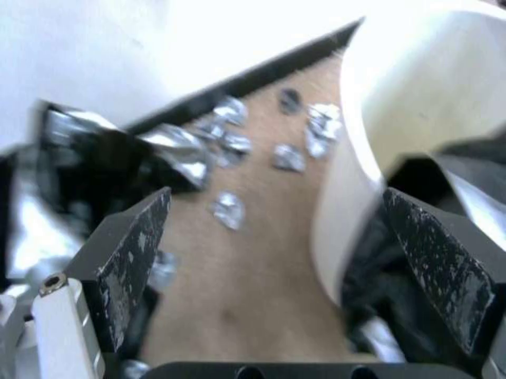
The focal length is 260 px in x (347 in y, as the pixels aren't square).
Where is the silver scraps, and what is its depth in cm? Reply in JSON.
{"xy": [229, 209], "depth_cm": 49.1}
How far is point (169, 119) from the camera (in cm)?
52.5
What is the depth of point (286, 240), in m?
0.471
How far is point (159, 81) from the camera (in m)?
0.460
